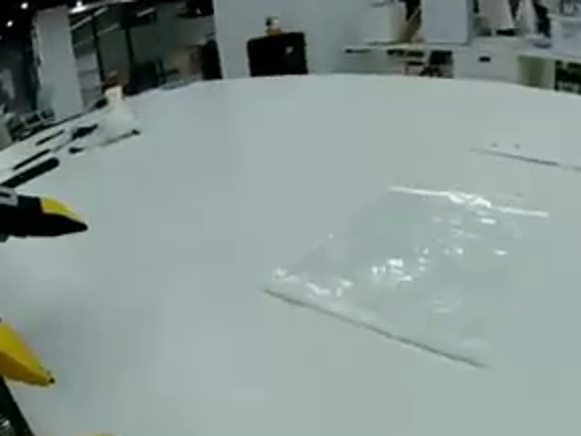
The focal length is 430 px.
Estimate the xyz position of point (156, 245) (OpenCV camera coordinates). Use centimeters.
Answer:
(-13.6, 2.6, 41.5)

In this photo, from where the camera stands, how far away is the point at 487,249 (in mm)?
321

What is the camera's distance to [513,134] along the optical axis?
0.59 m

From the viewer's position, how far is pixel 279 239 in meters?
0.39

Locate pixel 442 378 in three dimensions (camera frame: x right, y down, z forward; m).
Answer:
(0.083, 0.090, 0.214)

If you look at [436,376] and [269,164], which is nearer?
[436,376]

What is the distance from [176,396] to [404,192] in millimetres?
310

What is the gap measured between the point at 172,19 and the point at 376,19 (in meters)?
4.10

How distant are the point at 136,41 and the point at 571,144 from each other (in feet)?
19.81

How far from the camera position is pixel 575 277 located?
265mm

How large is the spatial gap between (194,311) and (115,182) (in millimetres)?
399

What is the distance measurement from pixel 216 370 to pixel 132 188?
40.8 centimetres

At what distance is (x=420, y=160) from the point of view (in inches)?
20.64

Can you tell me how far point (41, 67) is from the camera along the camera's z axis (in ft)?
15.95

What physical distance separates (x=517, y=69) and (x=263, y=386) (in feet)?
7.73

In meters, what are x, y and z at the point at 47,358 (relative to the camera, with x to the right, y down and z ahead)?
(-0.192, 0.103, 0.278)

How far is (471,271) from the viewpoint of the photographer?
0.30 meters

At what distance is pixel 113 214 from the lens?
51.0cm

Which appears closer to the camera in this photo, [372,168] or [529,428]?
[529,428]

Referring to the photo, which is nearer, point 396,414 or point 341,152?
point 396,414

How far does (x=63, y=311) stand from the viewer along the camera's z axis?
1.085 ft

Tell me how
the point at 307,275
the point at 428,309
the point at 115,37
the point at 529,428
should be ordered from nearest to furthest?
1. the point at 529,428
2. the point at 428,309
3. the point at 307,275
4. the point at 115,37

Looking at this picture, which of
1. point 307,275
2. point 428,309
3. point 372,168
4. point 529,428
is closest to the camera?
point 529,428
